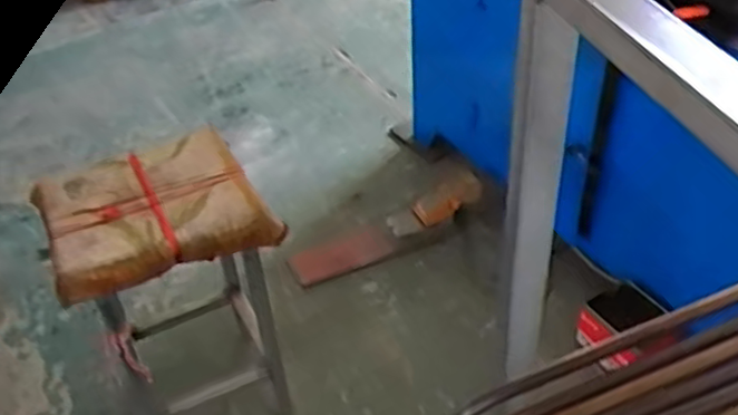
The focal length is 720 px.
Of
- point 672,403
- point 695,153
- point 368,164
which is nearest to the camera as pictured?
point 672,403

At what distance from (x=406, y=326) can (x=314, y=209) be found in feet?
1.49

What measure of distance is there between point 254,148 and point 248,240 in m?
1.25

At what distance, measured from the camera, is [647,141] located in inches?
57.68

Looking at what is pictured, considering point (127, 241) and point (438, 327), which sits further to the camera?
point (438, 327)

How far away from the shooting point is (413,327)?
2.03 meters

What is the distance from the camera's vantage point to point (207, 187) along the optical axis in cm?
136.9

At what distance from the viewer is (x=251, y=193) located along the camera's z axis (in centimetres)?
127.0

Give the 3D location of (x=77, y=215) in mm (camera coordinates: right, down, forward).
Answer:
(-510, 15, 1268)

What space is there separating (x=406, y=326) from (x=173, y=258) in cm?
96.4

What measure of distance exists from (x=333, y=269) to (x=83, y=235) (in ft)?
2.94

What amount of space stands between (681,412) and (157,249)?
0.97 meters

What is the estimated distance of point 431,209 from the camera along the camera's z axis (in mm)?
2100

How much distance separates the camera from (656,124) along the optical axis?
4.658ft

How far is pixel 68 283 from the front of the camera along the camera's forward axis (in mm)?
1156

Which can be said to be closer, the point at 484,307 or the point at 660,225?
the point at 660,225

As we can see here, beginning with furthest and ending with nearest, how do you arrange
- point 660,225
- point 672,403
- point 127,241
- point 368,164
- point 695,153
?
1. point 368,164
2. point 660,225
3. point 695,153
4. point 127,241
5. point 672,403

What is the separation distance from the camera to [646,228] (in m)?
1.62

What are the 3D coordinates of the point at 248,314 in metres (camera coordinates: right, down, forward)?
(-0.277, 0.244, 1.660)

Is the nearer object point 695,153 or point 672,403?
point 672,403

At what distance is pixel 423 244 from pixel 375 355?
15.16 inches

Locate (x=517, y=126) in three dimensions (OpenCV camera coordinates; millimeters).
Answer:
(181, -98, 880)

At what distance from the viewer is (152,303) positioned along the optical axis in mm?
1927
